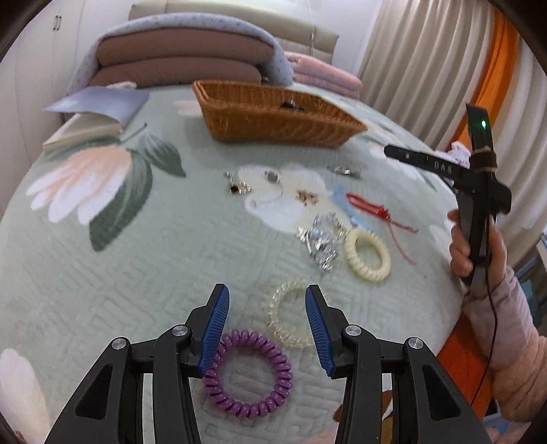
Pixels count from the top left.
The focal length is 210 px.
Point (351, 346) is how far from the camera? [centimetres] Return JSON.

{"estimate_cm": 6.9}

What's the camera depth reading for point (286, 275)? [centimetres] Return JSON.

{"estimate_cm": 15.5}

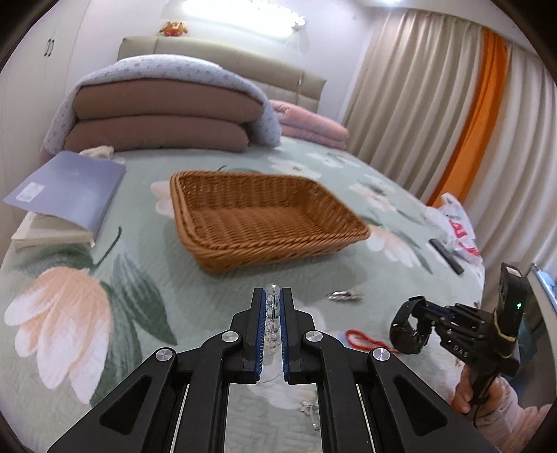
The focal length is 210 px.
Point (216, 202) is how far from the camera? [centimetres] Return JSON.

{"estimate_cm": 34.7}

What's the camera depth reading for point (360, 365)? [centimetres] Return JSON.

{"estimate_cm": 6.2}

